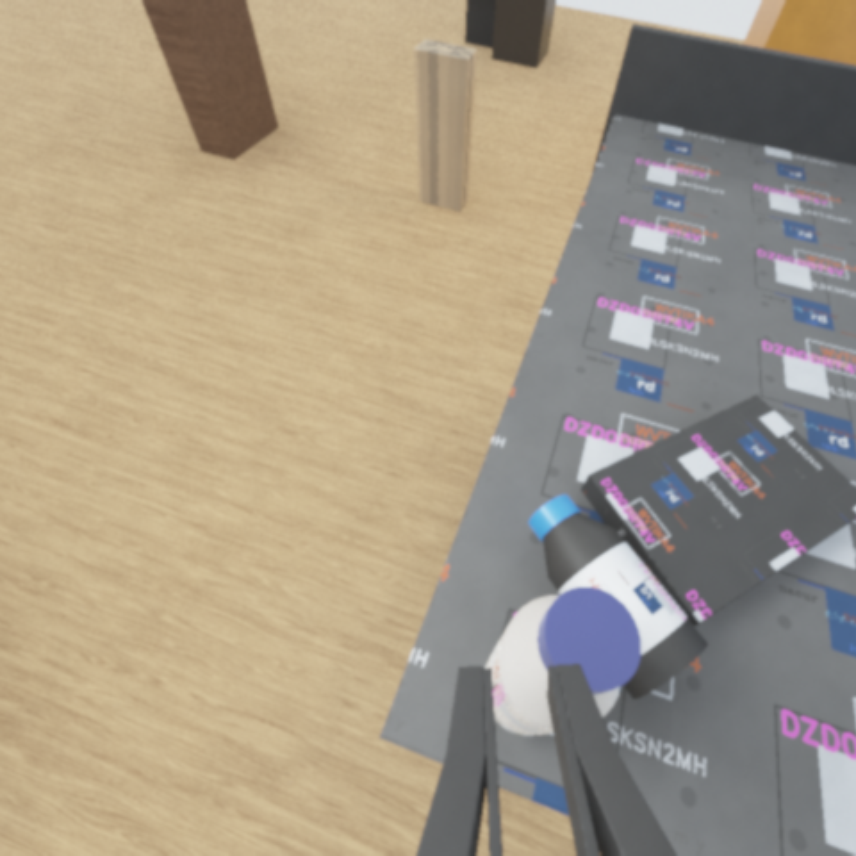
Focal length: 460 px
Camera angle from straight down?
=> approximately 35°
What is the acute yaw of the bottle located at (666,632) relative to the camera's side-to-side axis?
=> approximately 61°
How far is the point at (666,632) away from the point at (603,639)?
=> approximately 10.8 cm
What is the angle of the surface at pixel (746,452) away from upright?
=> approximately 90°
